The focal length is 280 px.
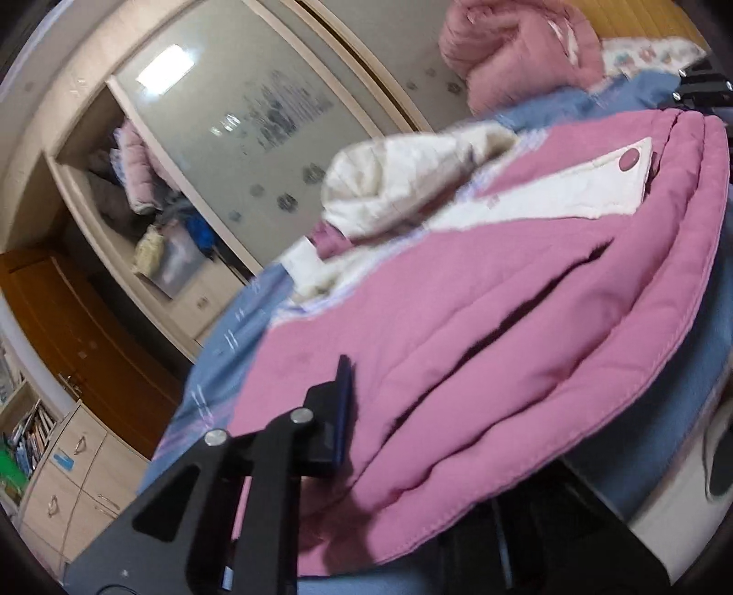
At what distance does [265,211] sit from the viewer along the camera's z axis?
111.3 cm

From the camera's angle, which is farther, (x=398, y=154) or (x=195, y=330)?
(x=195, y=330)

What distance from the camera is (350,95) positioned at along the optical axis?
1025 mm

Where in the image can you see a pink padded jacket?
(481, 321)

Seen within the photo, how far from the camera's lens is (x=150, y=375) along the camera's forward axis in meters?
1.67

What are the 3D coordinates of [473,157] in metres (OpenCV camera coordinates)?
(0.165, -0.206, 0.381)

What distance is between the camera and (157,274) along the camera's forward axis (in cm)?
112.8

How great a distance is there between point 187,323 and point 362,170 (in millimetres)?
1266

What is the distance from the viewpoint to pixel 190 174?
979 mm

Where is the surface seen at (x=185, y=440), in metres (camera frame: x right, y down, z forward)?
(-0.243, 0.201, 0.276)

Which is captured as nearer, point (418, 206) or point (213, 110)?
point (418, 206)

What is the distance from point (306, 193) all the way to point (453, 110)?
32.86 inches

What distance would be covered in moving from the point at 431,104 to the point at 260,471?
1447 millimetres

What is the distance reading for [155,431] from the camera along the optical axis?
133.8 cm

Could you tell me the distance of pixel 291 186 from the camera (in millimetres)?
1108

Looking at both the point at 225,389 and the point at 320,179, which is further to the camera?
the point at 320,179

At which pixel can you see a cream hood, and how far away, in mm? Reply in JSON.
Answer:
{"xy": [394, 183], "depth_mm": 366}

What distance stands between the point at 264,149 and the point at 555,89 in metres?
1.12

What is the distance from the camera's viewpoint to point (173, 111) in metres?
0.85

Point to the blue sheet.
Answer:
(238, 330)
